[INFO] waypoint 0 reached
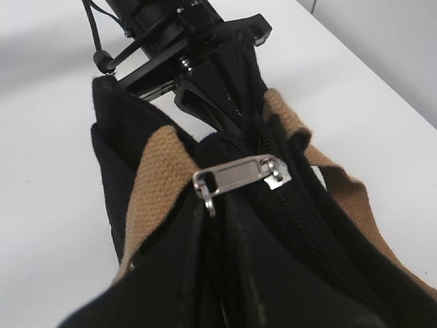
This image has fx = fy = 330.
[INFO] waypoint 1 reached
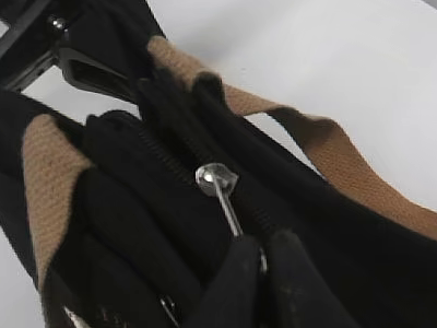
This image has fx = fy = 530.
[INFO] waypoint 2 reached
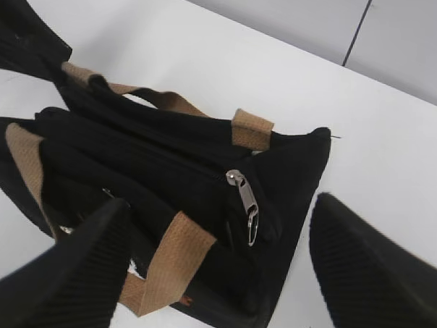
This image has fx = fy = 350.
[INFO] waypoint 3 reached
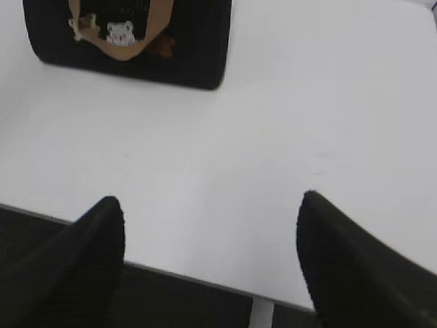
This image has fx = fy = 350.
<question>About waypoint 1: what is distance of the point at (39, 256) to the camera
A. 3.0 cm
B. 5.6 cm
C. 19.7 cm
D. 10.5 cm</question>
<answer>C.</answer>
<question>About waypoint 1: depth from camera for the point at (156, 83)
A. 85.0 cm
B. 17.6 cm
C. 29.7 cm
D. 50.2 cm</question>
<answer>B.</answer>
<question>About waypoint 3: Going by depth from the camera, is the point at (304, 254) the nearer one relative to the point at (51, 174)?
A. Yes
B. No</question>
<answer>A.</answer>
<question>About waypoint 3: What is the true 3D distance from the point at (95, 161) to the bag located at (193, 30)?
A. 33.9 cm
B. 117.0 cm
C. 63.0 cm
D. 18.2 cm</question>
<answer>D.</answer>
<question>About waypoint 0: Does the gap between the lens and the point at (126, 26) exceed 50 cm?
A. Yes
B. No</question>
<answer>B.</answer>
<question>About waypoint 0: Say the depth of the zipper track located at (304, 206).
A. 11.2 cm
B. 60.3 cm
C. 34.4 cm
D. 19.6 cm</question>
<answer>A.</answer>
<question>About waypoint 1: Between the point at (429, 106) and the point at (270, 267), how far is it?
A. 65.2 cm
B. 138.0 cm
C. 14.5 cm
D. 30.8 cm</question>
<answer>D.</answer>
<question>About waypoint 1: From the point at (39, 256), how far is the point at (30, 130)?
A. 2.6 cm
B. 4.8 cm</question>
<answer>B.</answer>
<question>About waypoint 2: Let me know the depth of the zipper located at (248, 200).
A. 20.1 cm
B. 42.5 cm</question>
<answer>A.</answer>
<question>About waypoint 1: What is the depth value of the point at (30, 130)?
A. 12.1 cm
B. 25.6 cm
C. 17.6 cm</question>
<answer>C.</answer>
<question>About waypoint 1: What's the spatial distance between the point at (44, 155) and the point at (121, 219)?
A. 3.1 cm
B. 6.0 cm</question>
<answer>A.</answer>
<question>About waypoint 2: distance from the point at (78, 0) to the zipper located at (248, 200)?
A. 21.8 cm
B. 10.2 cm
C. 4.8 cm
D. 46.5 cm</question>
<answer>D.</answer>
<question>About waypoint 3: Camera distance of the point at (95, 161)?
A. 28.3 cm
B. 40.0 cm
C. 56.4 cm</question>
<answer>B.</answer>
